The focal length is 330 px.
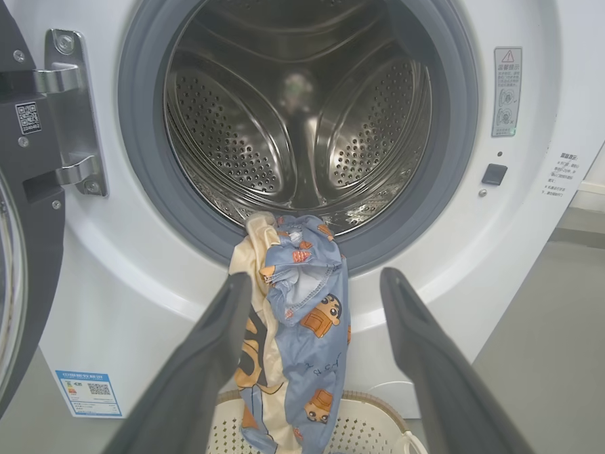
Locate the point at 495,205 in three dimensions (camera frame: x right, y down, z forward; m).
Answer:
(0.218, -0.024, 0.357)

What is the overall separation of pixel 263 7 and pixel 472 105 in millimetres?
407

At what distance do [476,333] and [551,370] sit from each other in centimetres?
45.3

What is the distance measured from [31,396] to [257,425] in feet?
1.21

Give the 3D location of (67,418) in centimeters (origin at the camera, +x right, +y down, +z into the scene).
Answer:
(-35.3, 28.8, 48.8)

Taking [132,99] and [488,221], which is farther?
[488,221]

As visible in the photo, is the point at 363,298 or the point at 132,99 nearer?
the point at 132,99

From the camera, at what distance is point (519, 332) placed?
31.27 inches

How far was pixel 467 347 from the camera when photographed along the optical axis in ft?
1.47

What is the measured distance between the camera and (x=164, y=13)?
26.2cm

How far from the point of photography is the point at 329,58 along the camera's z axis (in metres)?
0.59

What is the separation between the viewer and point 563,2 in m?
0.25

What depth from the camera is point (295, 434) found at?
42.4 cm

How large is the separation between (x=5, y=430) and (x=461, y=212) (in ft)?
2.29

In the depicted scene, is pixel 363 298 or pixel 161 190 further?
pixel 363 298

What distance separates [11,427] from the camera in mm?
473

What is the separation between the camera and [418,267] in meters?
0.40

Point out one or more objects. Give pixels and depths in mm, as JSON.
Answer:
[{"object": "hanging garment", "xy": [305, 322], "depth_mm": 372}]
